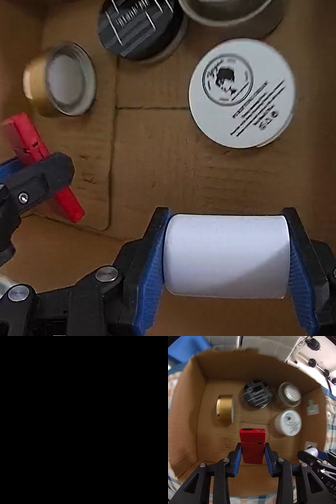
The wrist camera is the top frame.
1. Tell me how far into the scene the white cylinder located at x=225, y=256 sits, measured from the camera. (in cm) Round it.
9 centimeters.
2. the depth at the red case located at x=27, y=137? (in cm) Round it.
15 centimeters.
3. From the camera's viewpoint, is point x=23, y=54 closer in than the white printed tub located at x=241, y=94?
No.
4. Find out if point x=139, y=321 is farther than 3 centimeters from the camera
Yes.
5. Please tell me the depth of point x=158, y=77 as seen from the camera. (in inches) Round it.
10 inches.
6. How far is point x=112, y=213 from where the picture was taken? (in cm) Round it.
28 centimeters.
